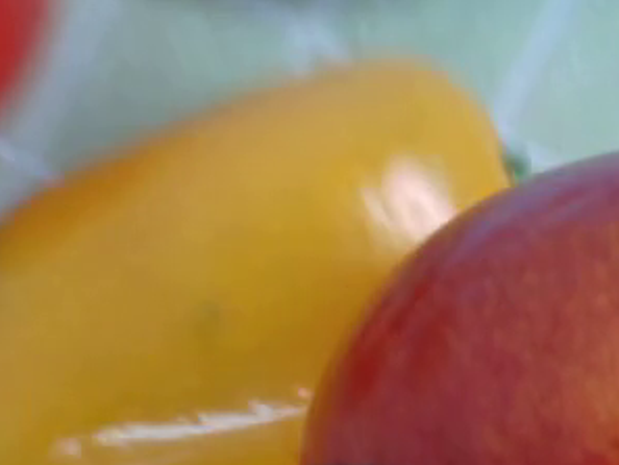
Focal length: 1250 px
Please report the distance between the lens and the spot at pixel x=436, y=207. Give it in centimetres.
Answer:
20.0 centimetres
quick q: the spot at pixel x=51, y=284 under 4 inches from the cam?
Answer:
No
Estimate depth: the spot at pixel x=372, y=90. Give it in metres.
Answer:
0.206 metres
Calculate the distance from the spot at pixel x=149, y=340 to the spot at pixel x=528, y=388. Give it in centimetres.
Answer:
11.0 centimetres
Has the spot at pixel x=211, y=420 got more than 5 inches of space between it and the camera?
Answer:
Yes
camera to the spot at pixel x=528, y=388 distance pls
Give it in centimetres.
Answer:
9.9 centimetres
